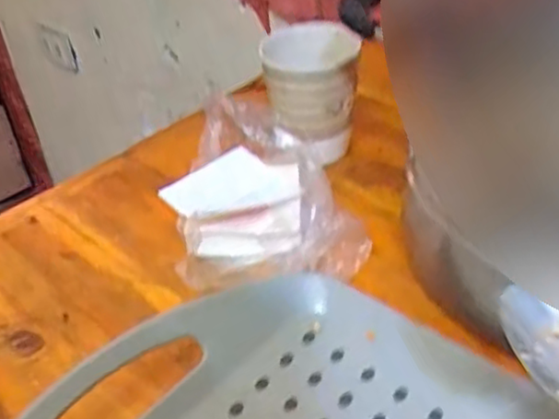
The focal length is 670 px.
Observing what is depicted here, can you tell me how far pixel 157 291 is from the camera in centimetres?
44.6

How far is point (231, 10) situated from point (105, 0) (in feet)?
0.936

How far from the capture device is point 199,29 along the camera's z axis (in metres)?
0.980

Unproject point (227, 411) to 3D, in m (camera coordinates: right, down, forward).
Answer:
(-0.028, 0.108, 0.358)

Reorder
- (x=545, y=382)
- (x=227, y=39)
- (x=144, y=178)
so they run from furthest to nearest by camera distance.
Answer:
(x=227, y=39) > (x=144, y=178) > (x=545, y=382)

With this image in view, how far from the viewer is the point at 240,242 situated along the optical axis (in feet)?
1.521

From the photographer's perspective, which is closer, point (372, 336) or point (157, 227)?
point (372, 336)

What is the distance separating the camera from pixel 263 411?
358 millimetres

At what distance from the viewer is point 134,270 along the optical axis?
18.00 inches

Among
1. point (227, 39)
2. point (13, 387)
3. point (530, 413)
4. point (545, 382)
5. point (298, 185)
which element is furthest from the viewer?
point (227, 39)

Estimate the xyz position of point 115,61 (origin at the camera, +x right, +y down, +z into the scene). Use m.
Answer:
(-0.280, -0.254, 1.136)

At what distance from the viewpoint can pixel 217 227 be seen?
44.9 cm

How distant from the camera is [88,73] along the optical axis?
1245 mm

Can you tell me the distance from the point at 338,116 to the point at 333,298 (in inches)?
6.20

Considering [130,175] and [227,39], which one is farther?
[227,39]

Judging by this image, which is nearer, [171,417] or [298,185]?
[171,417]

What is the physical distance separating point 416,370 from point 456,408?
0.097 ft

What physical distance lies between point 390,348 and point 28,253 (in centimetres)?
26.7

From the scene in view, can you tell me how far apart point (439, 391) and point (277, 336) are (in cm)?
9.5

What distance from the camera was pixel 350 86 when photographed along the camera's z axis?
497 millimetres

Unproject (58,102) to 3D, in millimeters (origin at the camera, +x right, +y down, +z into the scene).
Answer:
(-474, -229, 1420)

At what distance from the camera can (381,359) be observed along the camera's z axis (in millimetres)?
378

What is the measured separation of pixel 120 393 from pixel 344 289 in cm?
14.8
